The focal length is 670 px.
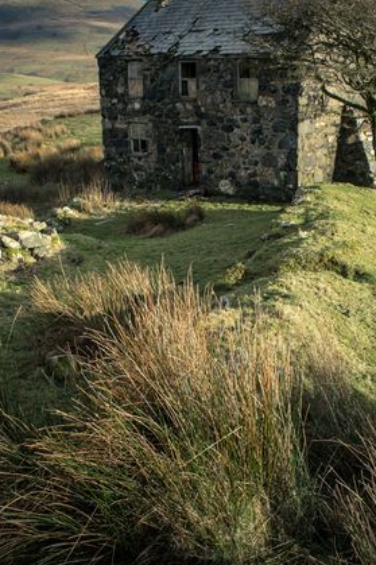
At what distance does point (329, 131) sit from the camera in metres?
15.9

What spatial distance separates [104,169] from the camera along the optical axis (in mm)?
19804

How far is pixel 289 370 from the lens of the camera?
3.58 meters

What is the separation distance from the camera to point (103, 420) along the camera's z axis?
125 inches

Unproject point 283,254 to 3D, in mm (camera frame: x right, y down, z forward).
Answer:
(1180, -348, 8218)

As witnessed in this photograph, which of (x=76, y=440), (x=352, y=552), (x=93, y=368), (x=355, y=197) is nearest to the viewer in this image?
(x=352, y=552)

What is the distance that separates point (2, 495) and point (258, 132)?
45.0ft

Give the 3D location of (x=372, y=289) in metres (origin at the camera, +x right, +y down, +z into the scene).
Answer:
(2.08, 0.08, 7.49)

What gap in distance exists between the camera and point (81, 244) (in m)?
11.6

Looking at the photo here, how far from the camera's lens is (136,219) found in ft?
44.7

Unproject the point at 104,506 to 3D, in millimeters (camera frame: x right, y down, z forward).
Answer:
(-369, 989, 2948)

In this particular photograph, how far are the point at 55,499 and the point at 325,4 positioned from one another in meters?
12.4

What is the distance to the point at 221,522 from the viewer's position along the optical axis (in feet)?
9.48

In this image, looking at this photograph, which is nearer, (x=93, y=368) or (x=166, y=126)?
(x=93, y=368)

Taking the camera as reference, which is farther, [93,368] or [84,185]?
[84,185]

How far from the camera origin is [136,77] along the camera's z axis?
59.9 feet

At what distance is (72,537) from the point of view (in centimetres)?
287

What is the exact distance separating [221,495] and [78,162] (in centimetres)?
1877

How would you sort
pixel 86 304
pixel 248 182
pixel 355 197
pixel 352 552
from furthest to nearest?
1. pixel 248 182
2. pixel 355 197
3. pixel 86 304
4. pixel 352 552

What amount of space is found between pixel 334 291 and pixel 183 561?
467 centimetres

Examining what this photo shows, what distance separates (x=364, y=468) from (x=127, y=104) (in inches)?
657

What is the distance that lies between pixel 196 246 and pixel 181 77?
7.66 meters

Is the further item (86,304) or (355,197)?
(355,197)
